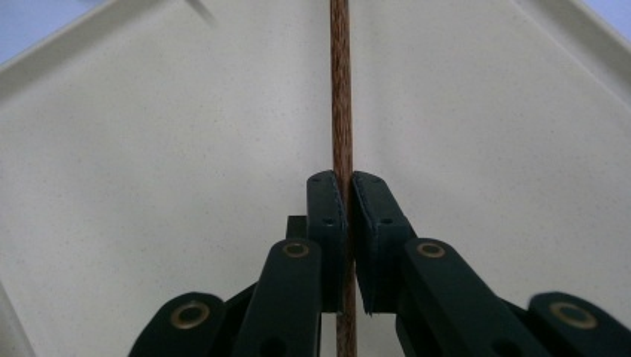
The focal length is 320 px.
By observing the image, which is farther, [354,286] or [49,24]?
[49,24]

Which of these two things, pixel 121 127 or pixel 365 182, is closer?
pixel 365 182

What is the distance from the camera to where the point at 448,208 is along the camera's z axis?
0.13 metres

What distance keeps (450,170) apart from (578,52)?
0.255ft

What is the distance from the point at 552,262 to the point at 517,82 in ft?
0.25

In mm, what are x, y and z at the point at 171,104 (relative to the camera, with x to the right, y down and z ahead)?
(-63, -32, 143)

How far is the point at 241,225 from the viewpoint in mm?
131

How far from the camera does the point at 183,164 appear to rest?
137 mm

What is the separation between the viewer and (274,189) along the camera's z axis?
5.26 inches

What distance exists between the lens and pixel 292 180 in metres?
0.13

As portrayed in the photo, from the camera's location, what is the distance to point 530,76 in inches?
5.48

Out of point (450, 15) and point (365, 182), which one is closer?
point (365, 182)

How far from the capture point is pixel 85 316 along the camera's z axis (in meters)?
0.13

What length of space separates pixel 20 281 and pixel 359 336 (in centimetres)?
13.5

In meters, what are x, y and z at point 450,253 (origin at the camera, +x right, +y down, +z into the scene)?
(0.028, 0.016, 0.068)

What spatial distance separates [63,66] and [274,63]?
97 mm

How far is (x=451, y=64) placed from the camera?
5.59 inches

